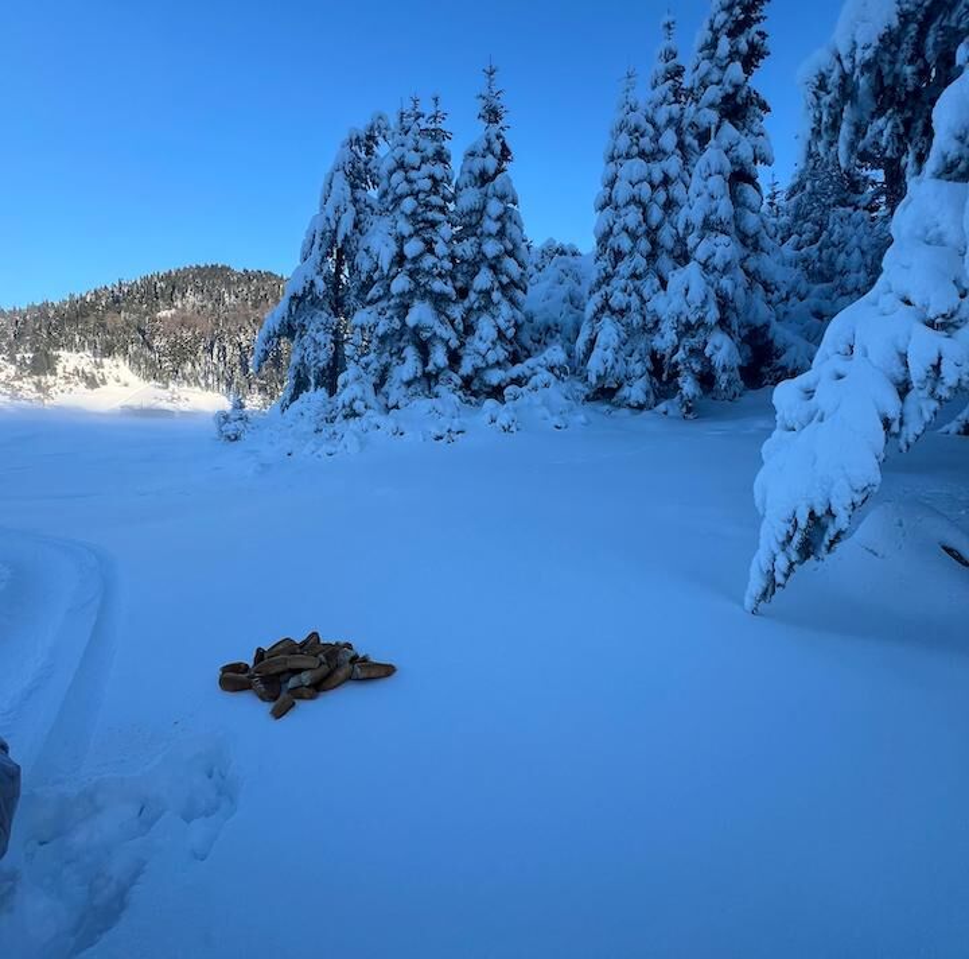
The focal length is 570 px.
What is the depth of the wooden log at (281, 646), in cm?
497.3
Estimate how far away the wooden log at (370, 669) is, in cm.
466.0
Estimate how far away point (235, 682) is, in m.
4.633
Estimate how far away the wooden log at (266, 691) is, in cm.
454.3
